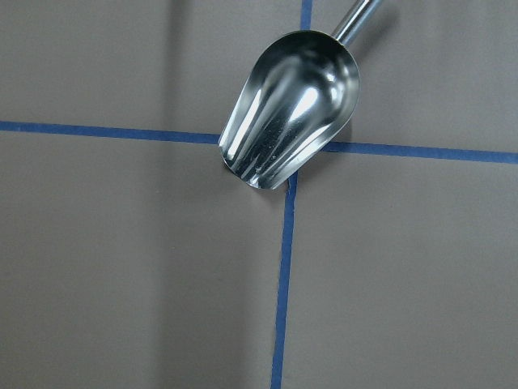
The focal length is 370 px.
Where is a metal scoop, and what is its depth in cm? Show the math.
Position in the image: (297, 99)
Endpoints: (257, 63), (352, 111)
Apparent size = sqrt((352 - 257)**2 + (111 - 63)**2) = 106 px
True size ~ 9.4 cm
Depth = focal length * true size / apparent size = 370 * 9.4 / 106 = 32.8 cm
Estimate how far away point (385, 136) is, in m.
0.355
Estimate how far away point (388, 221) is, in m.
0.354
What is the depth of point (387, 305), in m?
0.352
